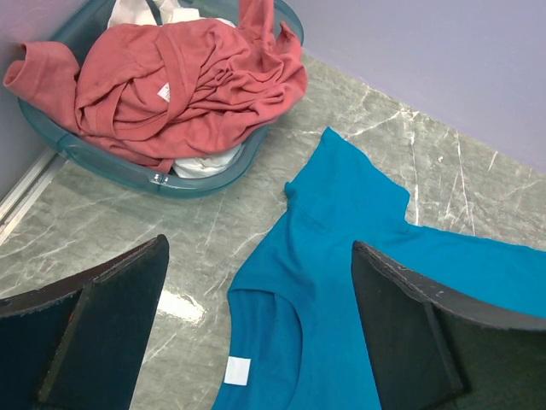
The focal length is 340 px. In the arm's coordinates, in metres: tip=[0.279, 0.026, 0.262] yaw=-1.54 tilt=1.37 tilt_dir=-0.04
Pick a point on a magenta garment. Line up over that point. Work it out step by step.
Magenta garment: pixel (234, 79)
Going straight down, the gripper lands at: (197, 323)
Error right in the image ≈ 0.003 m
Error up in the image ≈ 0.263 m
Image right, in the arm's axes = (cos(yaw), sin(yaw)) = (cos(-1.54), sin(-1.54)) = (0.031, -1.000)
Image up, in the arm's axes = (-sin(yaw), cos(yaw)) = (1.000, 0.031)
Move = error right × image right + error up × image up = 0.003 × (0.031, -1.000) + 0.263 × (1.000, 0.031) = (0.263, 0.005) m
Goal = tip + move = (0.279, 0.026) + (0.263, 0.005) = (0.542, 0.031) m
Length of the move = √(0.263² + 0.005²) = 0.263 m
Lined up before moving (within 0.02 m)? 0.263 ≥ 0.02, so no
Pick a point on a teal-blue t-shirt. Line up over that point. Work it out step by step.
Teal-blue t-shirt: pixel (296, 326)
Going straight down, the gripper lands at: (197, 323)
Error right in the image ≈ 0.112 m
Error up in the image ≈ 0.002 m
Image right, in the arm's axes = (cos(yaw), sin(yaw)) = (cos(-1.54), sin(-1.54)) = (0.031, -1.000)
Image up, in the arm's axes = (-sin(yaw), cos(yaw)) = (1.000, 0.031)
Move = error right × image right + error up × image up = 0.112 × (0.031, -1.000) + 0.002 × (1.000, 0.031) = (0.005, -0.112) m
Goal = tip + move = (0.279, 0.026) + (0.005, -0.112) = (0.284, -0.086) m
Length of the move = √(0.005² + (-0.112)²) = 0.112 m
Lined up before moving (within 0.02 m)? 0.112 ≥ 0.02, so no
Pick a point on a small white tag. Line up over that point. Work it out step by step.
Small white tag: pixel (237, 369)
Going straight down, the gripper lands at: (197, 323)
Error right in the image ≈ 0.046 m
Error up in the image ≈ -0.044 m
Image right, in the arm's axes = (cos(yaw), sin(yaw)) = (cos(-1.54), sin(-1.54)) = (0.031, -1.000)
Image up, in the arm's axes = (-sin(yaw), cos(yaw)) = (1.000, 0.031)
Move = error right × image right + error up × image up = 0.046 × (0.031, -1.000) + (-0.044) × (1.000, 0.031) = (-0.043, -0.047) m
Goal = tip + move = (0.279, 0.026) + (-0.043, -0.047) = (0.236, -0.021) m
Length of the move = √((-0.043)² + (-0.047)²) = 0.064 m
Lined up before moving (within 0.02 m)? 0.064 ≥ 0.02, so no
